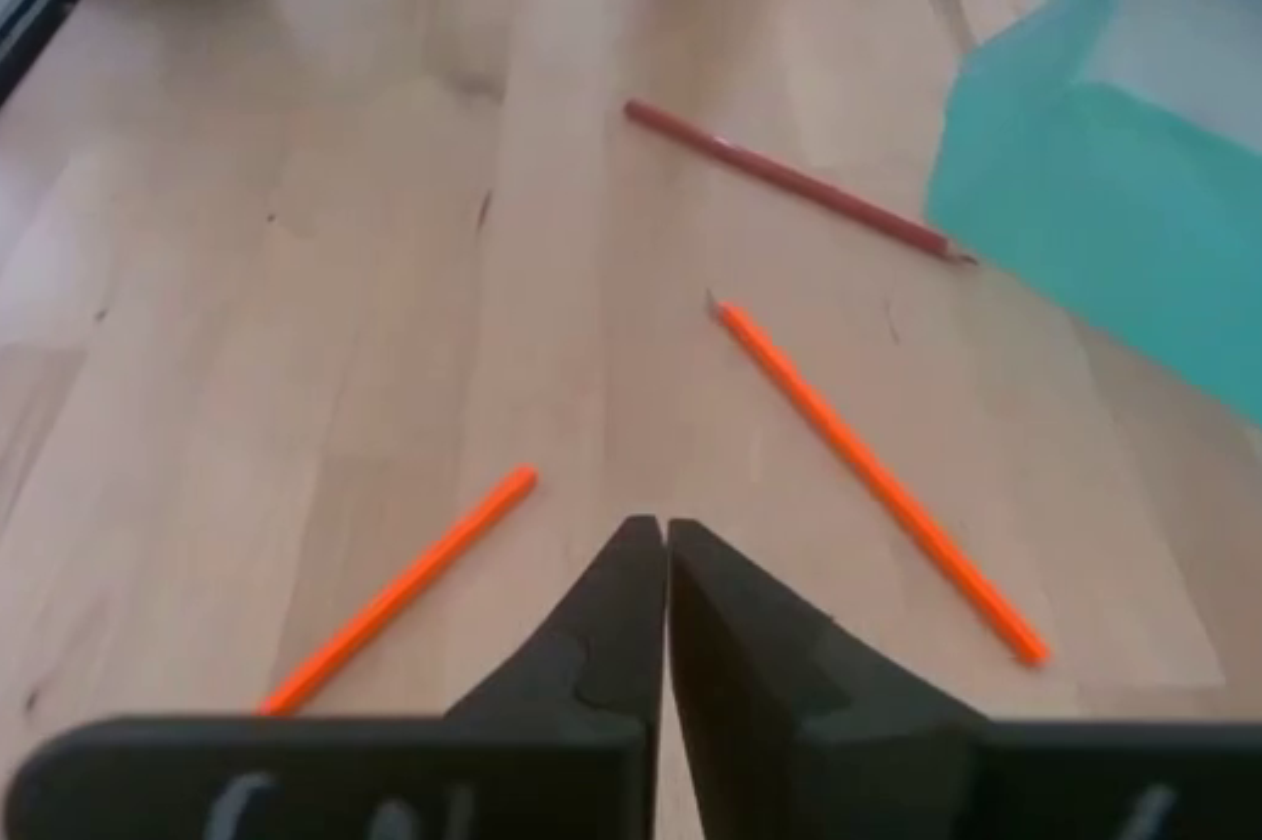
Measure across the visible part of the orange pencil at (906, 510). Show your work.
Real size ≈ 16.1 cm
Endpoints: (724, 306), (1042, 662)
Size in the image = √((1042 - 724)² + (662 - 306)²) = 477 px
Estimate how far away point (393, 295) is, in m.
0.312
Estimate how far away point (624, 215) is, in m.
0.343
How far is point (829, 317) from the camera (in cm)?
31.3
